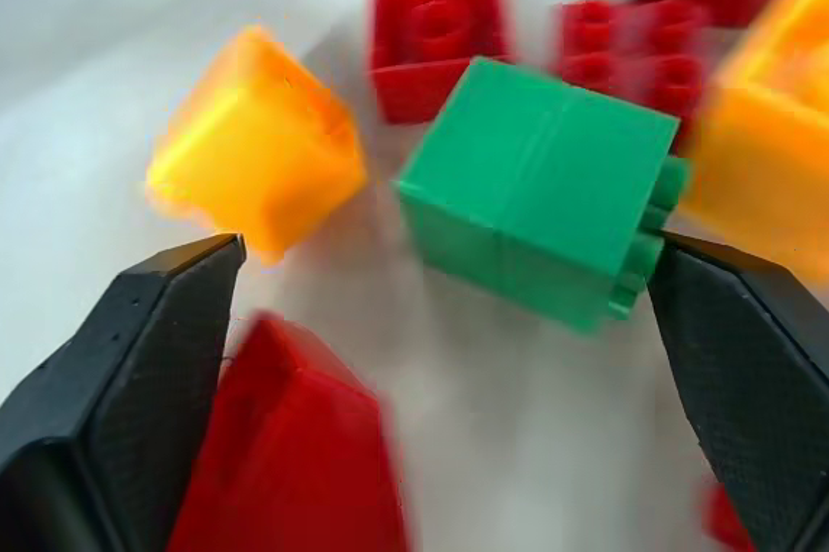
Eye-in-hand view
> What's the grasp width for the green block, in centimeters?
Close to 4 cm.
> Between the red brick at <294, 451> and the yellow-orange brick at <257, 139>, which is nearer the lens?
The nearer one is the red brick.
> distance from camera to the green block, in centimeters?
It's about 9 cm away.
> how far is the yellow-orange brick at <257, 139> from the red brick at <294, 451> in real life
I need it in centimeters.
I get 5 cm.
